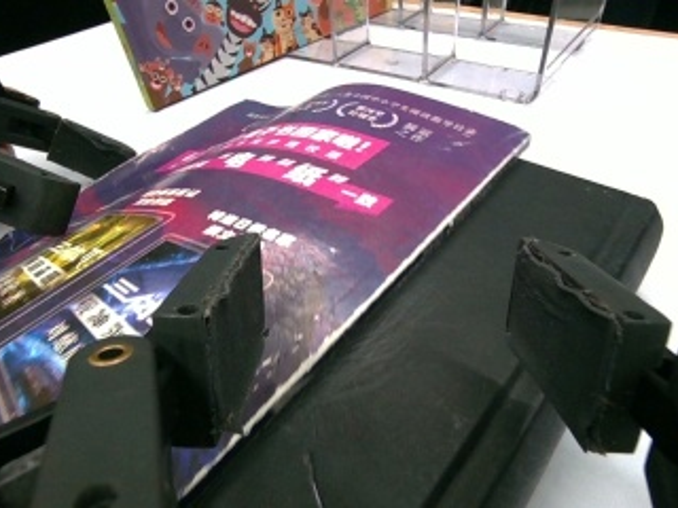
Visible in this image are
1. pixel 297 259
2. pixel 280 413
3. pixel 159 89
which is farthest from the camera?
pixel 159 89

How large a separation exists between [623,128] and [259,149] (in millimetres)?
212

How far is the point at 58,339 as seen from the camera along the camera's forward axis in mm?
136

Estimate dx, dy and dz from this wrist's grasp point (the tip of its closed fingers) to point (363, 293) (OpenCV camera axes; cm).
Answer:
(-0.4, 0.5, 2.2)

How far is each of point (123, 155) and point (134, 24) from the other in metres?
0.12

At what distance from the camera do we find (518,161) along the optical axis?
181 millimetres

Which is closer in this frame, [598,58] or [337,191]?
[337,191]

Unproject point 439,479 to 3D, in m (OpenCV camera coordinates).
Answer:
(0.022, 0.048, 0.098)

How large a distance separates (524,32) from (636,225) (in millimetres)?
301

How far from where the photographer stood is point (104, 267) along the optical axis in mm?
158

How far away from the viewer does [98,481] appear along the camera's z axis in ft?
0.15

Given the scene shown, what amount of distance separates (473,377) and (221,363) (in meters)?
0.07

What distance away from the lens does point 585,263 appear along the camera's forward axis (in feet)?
0.28

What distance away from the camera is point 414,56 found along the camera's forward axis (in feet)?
1.18

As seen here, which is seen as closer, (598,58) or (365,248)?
(365,248)

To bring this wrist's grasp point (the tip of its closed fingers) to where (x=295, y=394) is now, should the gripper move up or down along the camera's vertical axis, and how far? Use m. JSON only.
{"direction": "down", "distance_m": 0.029}

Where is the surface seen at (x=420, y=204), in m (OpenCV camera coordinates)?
(0.028, -0.017, 0.160)

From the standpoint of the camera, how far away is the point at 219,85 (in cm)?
35.5

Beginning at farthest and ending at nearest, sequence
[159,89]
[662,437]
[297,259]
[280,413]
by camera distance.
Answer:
1. [159,89]
2. [297,259]
3. [280,413]
4. [662,437]

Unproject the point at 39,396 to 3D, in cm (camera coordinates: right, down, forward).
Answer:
(-6.9, 3.3, 10.7)

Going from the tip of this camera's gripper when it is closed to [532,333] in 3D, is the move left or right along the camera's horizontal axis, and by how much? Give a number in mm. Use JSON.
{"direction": "right", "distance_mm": 26}

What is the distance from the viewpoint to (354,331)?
128 mm

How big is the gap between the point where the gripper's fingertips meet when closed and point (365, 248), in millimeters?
35

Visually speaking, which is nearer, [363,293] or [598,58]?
[363,293]

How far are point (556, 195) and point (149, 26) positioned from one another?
279mm

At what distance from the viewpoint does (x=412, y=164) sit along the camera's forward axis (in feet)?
0.58
